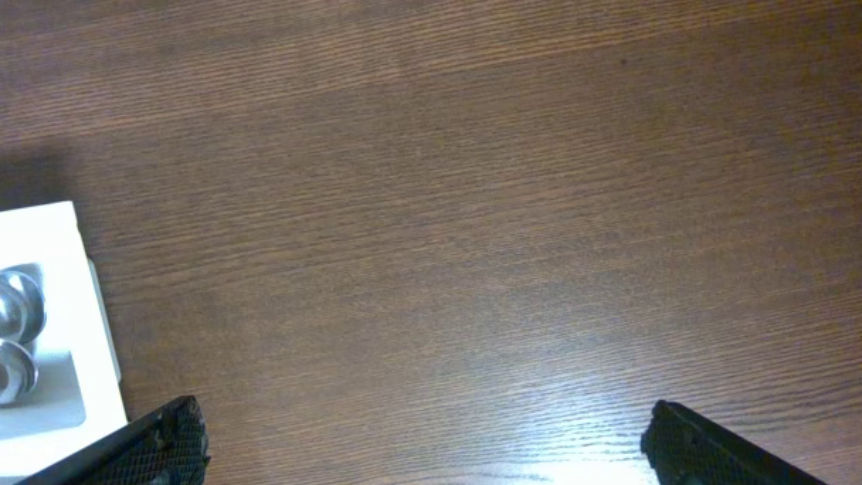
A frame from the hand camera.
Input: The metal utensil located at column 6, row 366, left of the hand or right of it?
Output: The answer is left.
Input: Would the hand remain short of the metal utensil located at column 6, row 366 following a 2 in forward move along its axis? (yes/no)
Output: Yes.
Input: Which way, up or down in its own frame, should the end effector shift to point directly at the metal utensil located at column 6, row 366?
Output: It's down in the gripper's frame.
